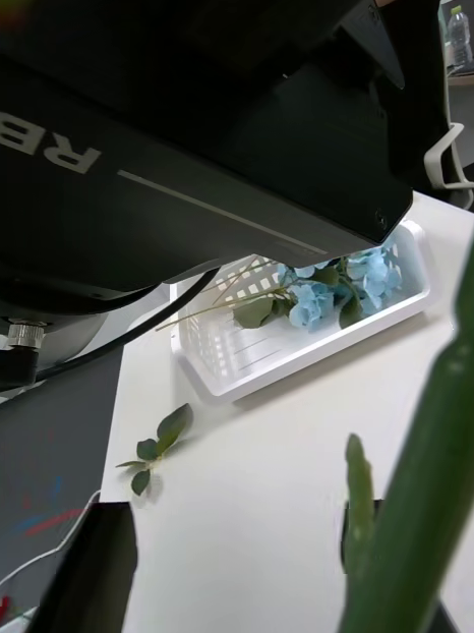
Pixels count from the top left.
> Report the depth value at point (x=109, y=474). Answer in centimeters. Roughly is fine. Don't use digits.
Fifty-eight centimetres
> From this vantage point, how far off is the loose sprig at pixel (x=159, y=440), in centimeters? Roughly is fine. Don't use digits.
Fifty-eight centimetres
> What depth does the camera see the blue flowers at pixel (x=338, y=289) at, in centimeters? Roughly is fine. Don't use digits.
Sixty-three centimetres
> Tell me how far into the scene point (x=118, y=208) sits, measured from the camera. Answer in centimeters. Roughly is fine. Don't use digits.
Seven centimetres
> Could you check which is nearer to the camera, point (x=257, y=129) or point (x=87, y=585)?
Point (x=257, y=129)
> Estimate the distance that separates the blue flowers at pixel (x=338, y=289) and point (x=87, y=585). Answer in centimeters. Roughly is fine. Don't use digits.
Fifty-eight centimetres
